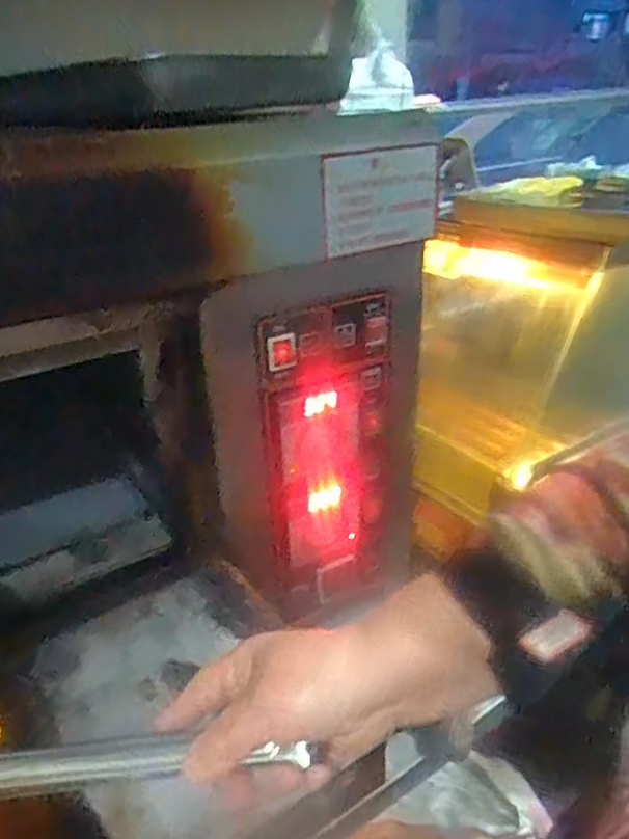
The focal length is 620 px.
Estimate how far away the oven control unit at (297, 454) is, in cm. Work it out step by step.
Opposite edges: (309, 265), (309, 620)
True span ≈ 37.4 cm
Span in pixels = 620 - 265 = 355 px
Distance from the camera = focal length × true span / span in pixels = 620 × 37.4 / 355 = 65.3 cm
